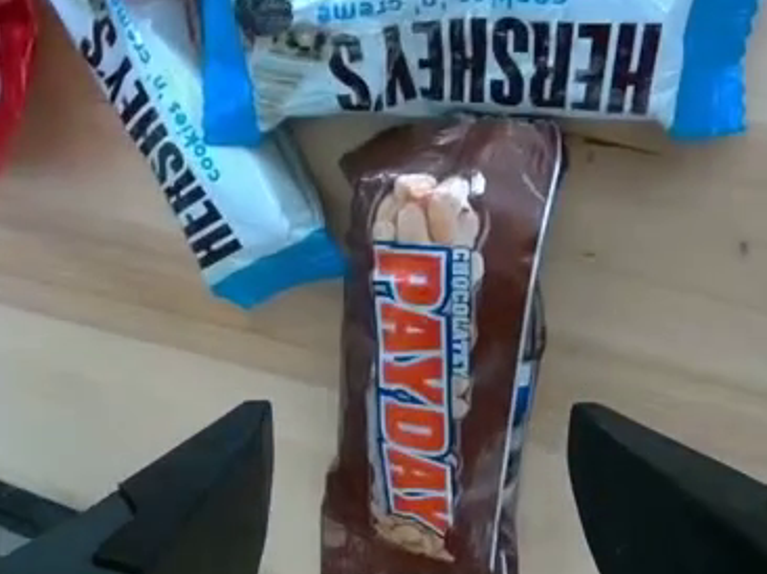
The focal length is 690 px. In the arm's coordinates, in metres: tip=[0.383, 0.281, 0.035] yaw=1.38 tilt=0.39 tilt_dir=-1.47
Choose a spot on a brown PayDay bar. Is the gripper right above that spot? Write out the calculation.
Brown PayDay bar: at (441, 373)
Where the gripper would land: (457, 402)
Error right in the picture ≈ -0.004 m
Error up in the picture ≈ 0.004 m
Picture right, in the arm's axes = (cos(yaw), sin(yaw)) = (cos(1.38), sin(1.38)) = (0.190, 0.982)
Picture up, in the arm's axes = (-sin(yaw), cos(yaw)) = (-0.982, 0.190)
Move = error right × picture right + error up × picture up = -0.004 × (0.190, 0.982) + 0.004 × (-0.982, 0.190) = (-0.005, -0.003) m
Target = tip + move = (0.383, 0.281) + (-0.005, -0.003) = (0.378, 0.278) m
Distance to move = √((-0.005)² + (-0.003)²) = 0.006 m
Lined up (within 0.02 m)? 0.006 < 0.02, so yes
